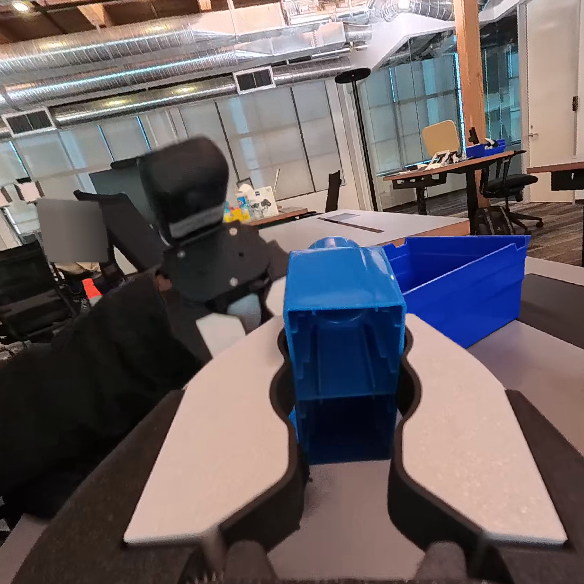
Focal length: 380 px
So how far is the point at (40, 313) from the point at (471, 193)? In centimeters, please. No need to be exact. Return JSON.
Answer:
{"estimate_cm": 363}
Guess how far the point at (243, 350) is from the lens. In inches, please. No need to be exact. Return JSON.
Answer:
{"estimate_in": 4}
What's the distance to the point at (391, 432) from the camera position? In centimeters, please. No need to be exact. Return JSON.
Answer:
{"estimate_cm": 11}
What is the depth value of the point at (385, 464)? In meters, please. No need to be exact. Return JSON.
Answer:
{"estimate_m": 0.28}
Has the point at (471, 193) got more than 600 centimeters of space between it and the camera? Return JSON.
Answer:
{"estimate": false}
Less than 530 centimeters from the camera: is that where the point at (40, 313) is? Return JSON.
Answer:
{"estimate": true}
